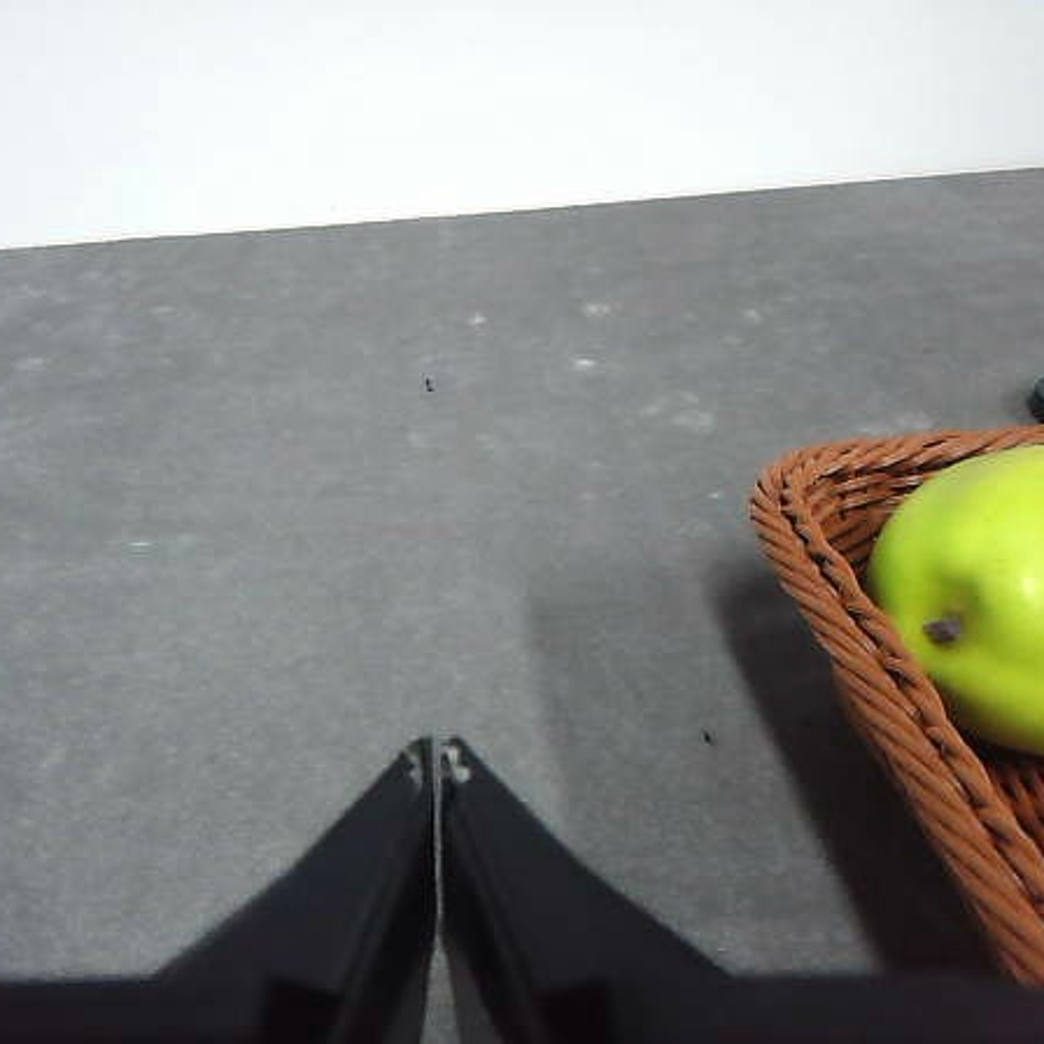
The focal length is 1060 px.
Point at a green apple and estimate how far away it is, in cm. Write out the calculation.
Location: (1017, 572)
Edge pixels: (1016, 448), (1016, 749)
Apparent size = 749 − 448 = 301 px
True size ≈ 7.0 cm
Distance = focal length × true size / apparent size = 1060 × 7.0 / 301 = 24.7 cm
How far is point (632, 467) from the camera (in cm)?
42.6
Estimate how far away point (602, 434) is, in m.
0.451
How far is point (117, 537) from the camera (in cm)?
40.6
